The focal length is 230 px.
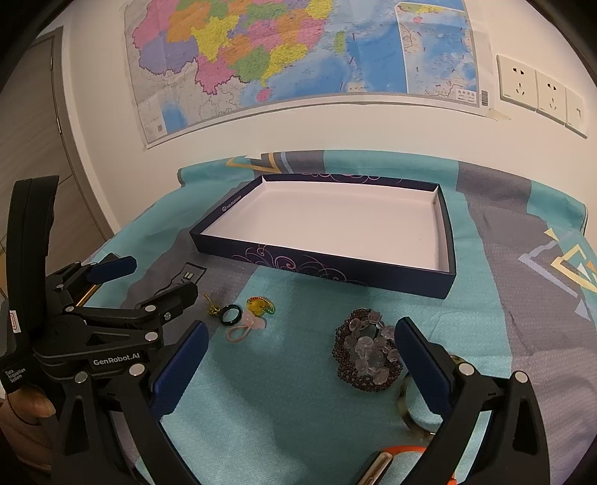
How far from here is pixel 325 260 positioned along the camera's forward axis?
0.20 m

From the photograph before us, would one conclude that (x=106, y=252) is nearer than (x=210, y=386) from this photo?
No

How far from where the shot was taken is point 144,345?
8.3cm

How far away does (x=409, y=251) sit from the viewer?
22.3 cm

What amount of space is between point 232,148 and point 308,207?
1.006ft

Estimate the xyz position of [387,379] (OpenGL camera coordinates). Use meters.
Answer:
(0.055, -0.077, -0.123)

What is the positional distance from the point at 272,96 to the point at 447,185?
1.231 ft

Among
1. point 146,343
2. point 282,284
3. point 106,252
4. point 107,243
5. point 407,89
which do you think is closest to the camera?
point 146,343

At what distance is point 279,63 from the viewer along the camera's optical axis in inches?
12.54

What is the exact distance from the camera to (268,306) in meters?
0.19

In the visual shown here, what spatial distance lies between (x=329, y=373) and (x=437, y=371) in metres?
0.10

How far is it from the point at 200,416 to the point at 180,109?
65.8 centimetres

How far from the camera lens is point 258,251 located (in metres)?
0.23

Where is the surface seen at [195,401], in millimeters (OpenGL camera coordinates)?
(-79, -109, -136)

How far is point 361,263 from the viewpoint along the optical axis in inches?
7.22

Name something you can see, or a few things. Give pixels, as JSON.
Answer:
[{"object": "bangle", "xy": [403, 406]}, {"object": "orange band", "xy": [403, 450]}]

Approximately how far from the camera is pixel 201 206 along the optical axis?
0.40 meters

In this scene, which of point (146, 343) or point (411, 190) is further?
point (411, 190)
